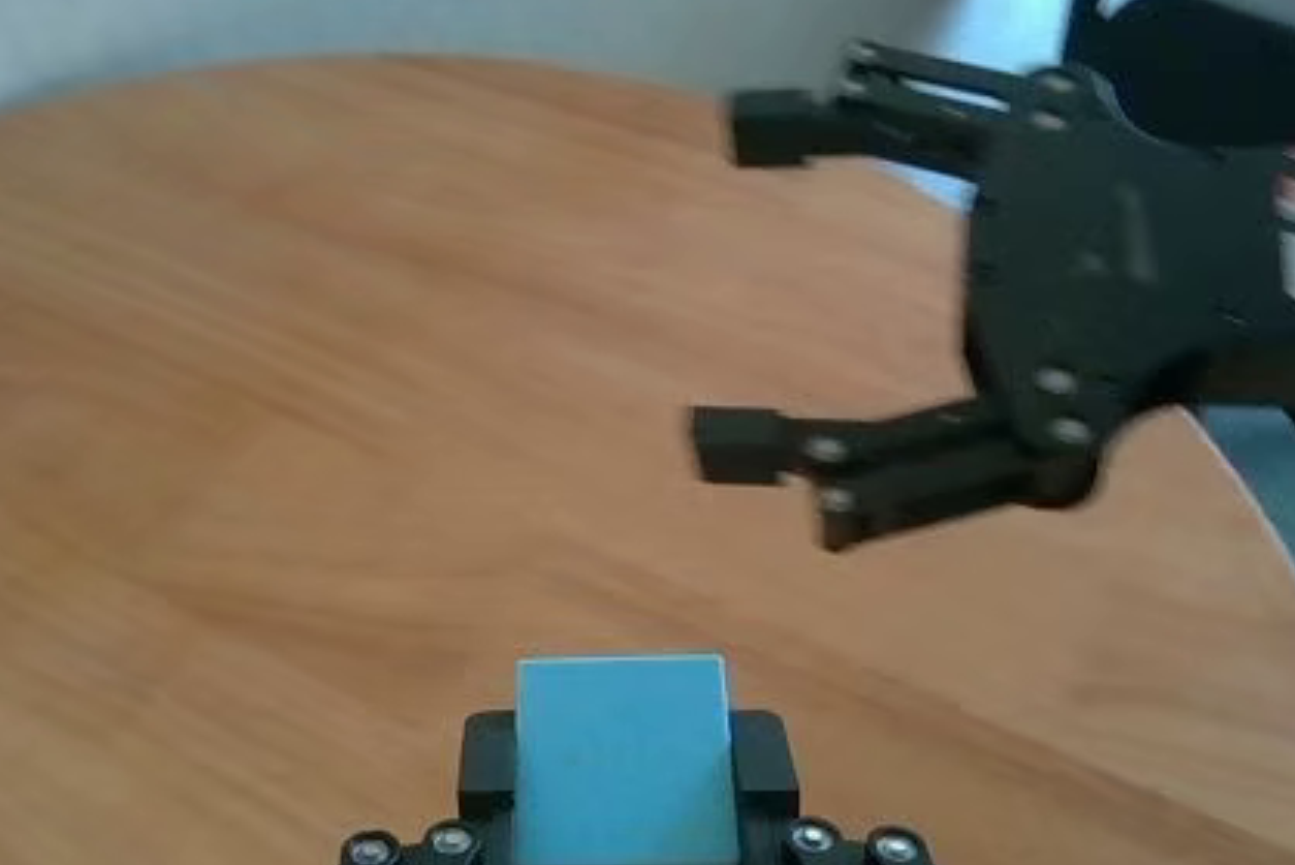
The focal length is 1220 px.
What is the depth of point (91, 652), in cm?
33.9
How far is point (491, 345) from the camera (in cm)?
42.0
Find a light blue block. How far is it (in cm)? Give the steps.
Position in the image: (621, 736)
Endpoints: (518, 784), (729, 784)
Span in the image = 729 - 518 = 211 px
True span ≈ 2.7 cm
Depth = focal length · true span / span in the image = 1220 · 2.7 / 211 = 15.6 cm
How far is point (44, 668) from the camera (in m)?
0.34
